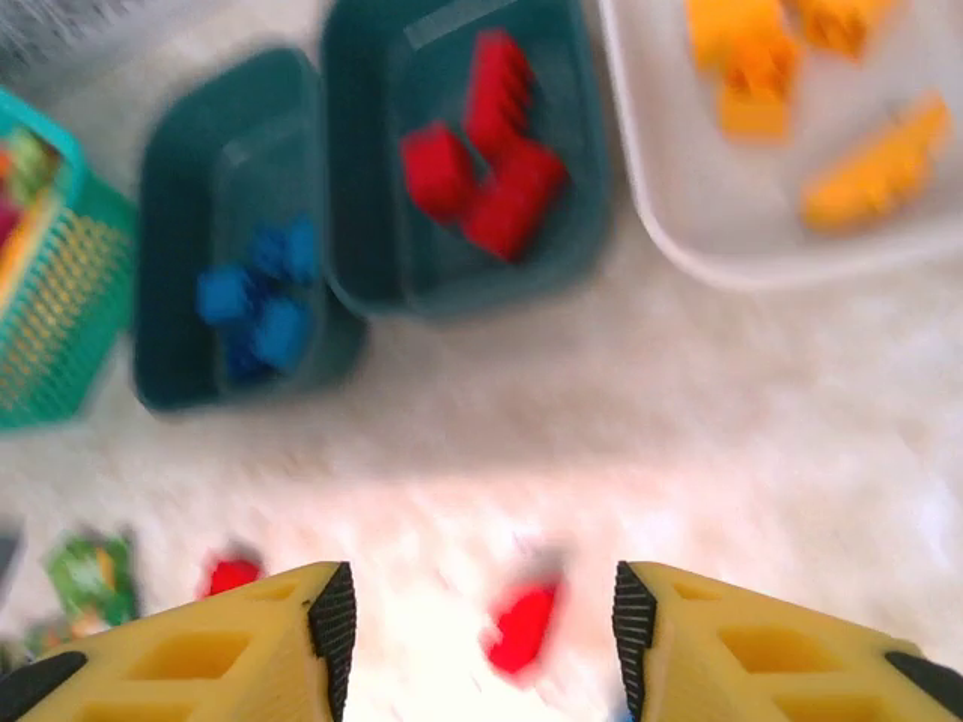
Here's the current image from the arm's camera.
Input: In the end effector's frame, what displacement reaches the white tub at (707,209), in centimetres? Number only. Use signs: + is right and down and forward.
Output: (12.0, -1.2, 24.6)
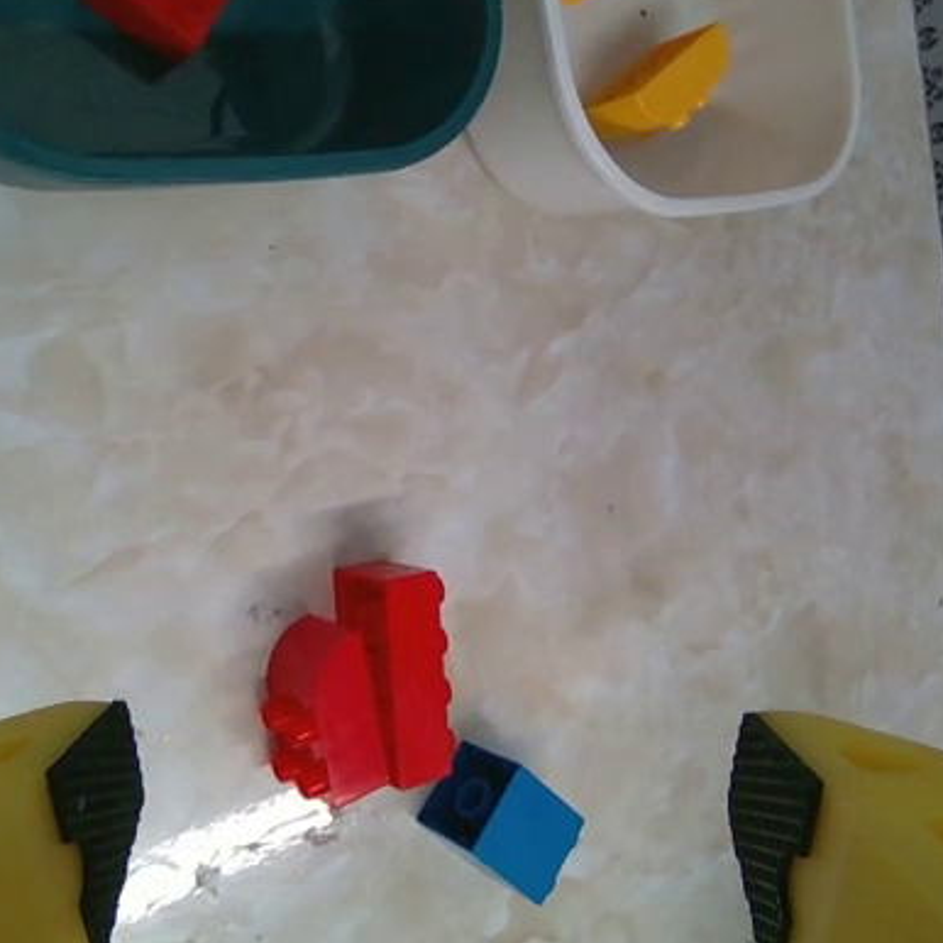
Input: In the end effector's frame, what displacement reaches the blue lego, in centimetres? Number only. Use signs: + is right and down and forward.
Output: (2.1, 18.0, 14.7)
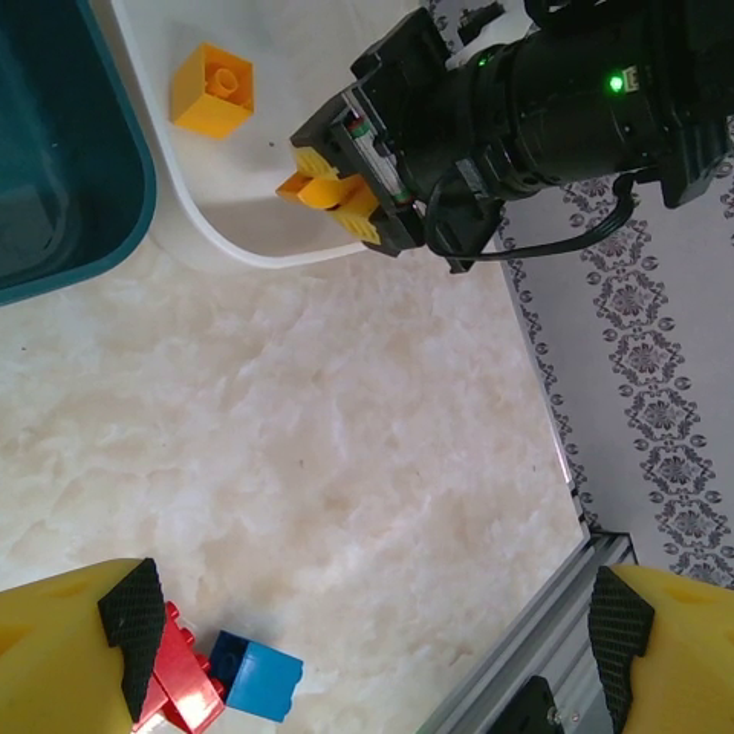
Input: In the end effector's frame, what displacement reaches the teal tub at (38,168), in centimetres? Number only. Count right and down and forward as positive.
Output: (-16.8, -3.3, 24.0)
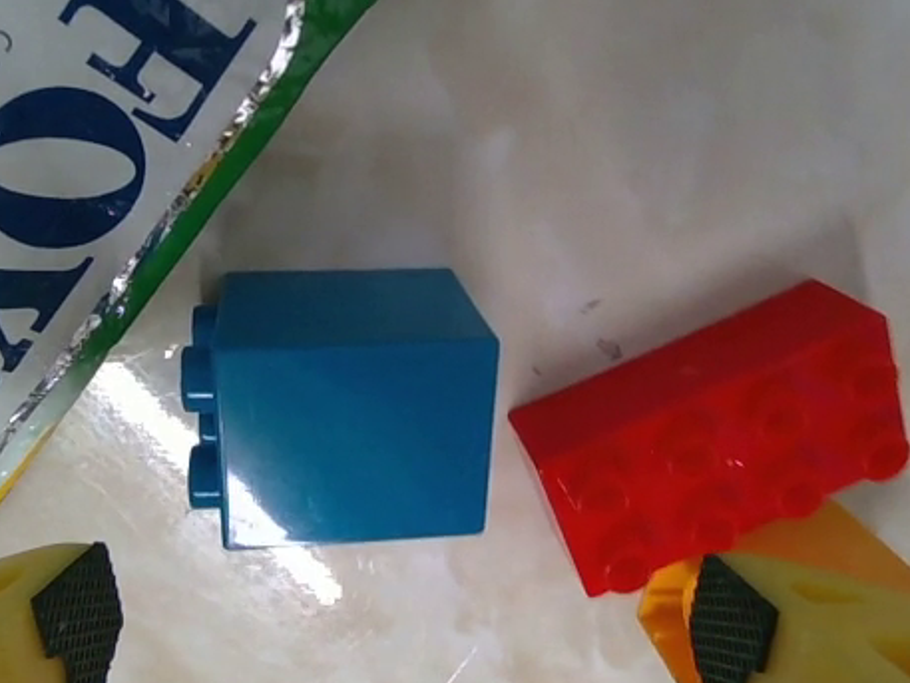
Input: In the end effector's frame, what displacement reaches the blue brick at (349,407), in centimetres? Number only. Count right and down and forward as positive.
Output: (-0.8, -1.3, 1.9)
